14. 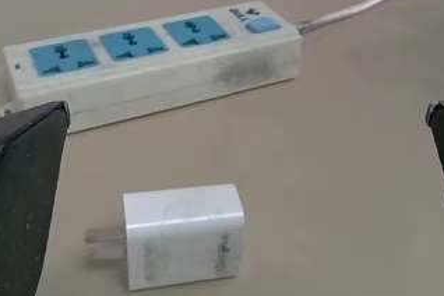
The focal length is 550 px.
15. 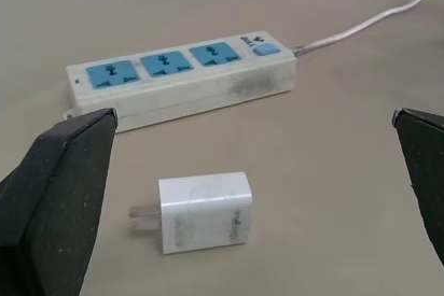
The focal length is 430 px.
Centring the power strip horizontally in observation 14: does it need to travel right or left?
Right.

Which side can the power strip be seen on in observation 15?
Left.

